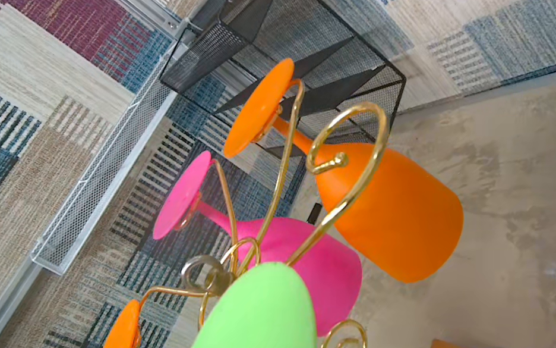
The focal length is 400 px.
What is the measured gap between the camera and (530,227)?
1.435 feet

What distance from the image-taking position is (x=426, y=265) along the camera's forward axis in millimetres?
288

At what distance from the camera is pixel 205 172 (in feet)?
0.980

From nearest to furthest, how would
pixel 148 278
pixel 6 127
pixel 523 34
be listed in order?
pixel 523 34 → pixel 6 127 → pixel 148 278

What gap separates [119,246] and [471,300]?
2.113 ft

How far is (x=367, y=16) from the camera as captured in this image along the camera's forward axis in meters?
0.624

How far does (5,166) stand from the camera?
0.729 metres

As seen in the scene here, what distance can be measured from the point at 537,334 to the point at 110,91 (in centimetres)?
79.6

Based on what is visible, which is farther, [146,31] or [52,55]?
[146,31]

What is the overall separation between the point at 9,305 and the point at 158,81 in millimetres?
440

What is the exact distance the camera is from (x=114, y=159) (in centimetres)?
78.1

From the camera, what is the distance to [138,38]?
0.858 meters

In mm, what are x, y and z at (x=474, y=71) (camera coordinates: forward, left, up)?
(607, -309, 151)

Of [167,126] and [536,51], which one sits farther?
[167,126]

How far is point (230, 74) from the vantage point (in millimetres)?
916

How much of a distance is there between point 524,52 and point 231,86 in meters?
0.613

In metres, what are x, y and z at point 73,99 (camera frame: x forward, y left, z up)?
(0.790, 0.390, 0.136)

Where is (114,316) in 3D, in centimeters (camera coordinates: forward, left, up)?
(80.0, 31.4, -25.8)

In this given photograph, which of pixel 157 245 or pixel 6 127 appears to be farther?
pixel 157 245

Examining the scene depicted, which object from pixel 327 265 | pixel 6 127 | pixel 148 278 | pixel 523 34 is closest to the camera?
pixel 327 265

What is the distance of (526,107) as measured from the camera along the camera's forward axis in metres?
0.523

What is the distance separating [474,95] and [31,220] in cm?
79.2

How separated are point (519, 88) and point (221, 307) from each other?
559mm
